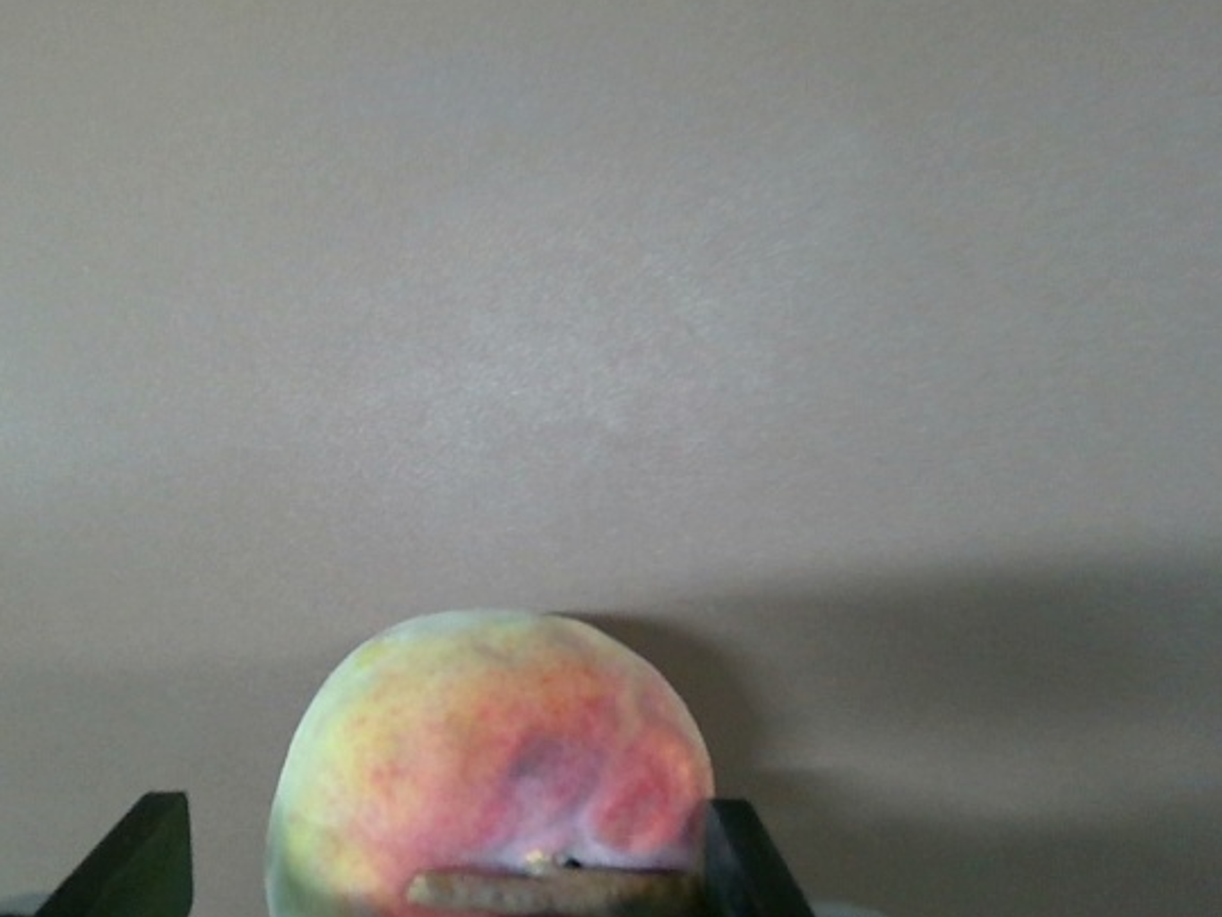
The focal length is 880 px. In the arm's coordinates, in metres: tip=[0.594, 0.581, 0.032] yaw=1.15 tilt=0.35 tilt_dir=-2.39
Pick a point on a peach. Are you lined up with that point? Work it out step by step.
Peach: pixel (489, 804)
Where the gripper would land: (455, 818)
Error right in the picture: about 0.017 m
Error up in the picture: about 0.013 m
Picture right, in the arm's axes = (cos(yaw), sin(yaw)) = (cos(1.15), sin(1.15)) = (0.408, 0.913)
Picture up, in the arm's axes = (-sin(yaw), cos(yaw)) = (-0.913, 0.408)
Move = error right * picture right + error up * picture up = 0.017 * (0.408, 0.913) + 0.013 * (-0.913, 0.408) = (-0.005, 0.021) m
New position = tip + move = (0.594, 0.581) + (-0.005, 0.021) = (0.589, 0.602) m
Distance to move = sqrt((-0.005)^2 + 0.021^2) = 0.022 m
Lined up (within 0.02 m)? 0.022 >= 0.02, so no
